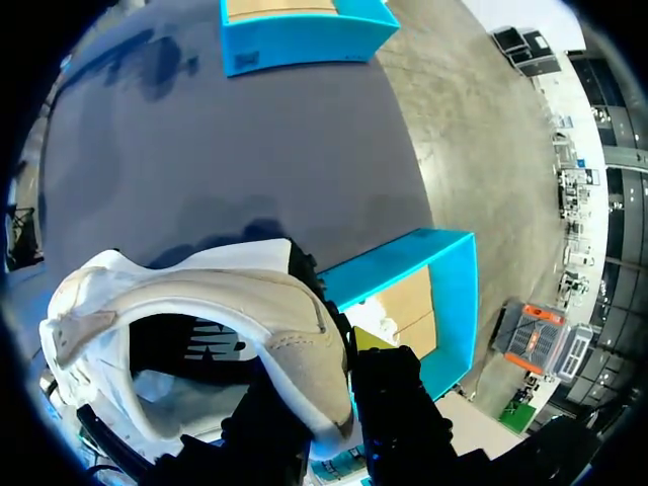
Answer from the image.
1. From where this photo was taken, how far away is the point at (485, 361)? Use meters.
2.40m.
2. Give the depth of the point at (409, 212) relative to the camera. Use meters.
0.43m.
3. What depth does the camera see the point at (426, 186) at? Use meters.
1.40m.
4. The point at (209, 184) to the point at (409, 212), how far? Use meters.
0.38m.
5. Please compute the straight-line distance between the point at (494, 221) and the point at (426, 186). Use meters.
1.14m.
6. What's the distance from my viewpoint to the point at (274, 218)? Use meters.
0.33m.
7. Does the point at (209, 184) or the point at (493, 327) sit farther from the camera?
The point at (493, 327).
